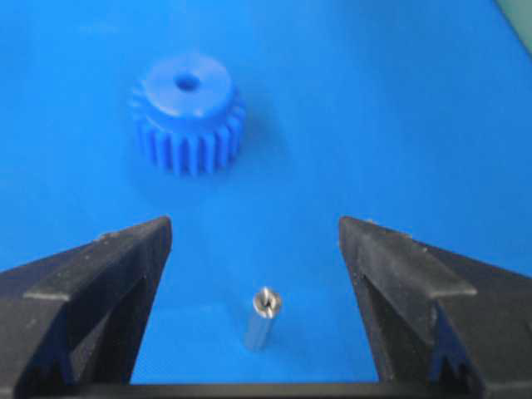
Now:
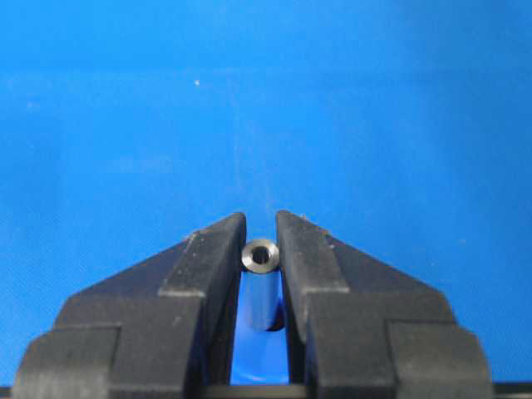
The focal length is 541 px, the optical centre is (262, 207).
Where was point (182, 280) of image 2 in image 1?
on the gripper
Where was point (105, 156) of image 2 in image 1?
[68, 25]
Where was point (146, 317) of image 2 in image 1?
on the gripper
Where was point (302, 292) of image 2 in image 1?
on the gripper
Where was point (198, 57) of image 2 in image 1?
out of view
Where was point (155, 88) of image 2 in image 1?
out of view
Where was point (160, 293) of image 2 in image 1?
on the gripper
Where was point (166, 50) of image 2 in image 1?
out of view
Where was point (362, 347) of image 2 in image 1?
on the gripper
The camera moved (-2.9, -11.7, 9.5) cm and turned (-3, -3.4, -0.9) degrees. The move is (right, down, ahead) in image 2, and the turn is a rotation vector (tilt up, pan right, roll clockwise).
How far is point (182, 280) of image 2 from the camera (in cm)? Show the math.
Same point in image 1: it moves with the camera, so can't triangulate
Depth ≈ 10.3 cm
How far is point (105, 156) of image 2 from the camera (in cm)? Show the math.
Same point in image 1: (68, 25)
Lens distortion: small
Without the rotation = (68, 25) rotated by (3, 3.4, 0.9) degrees = (103, -6)
Shift in y = -6 - 156 = -162 px
Pixels from centre = -6 - 207 = -213 px
Depth = (focal length · move down - pixels from centre · move ahead) / shift = (541 · (-11.7) - (-213) · 9.5) / (-162) = (-6329.7 - (-2023.5)) / (-162) = -4306.2 / (-162) = 26.6 cm
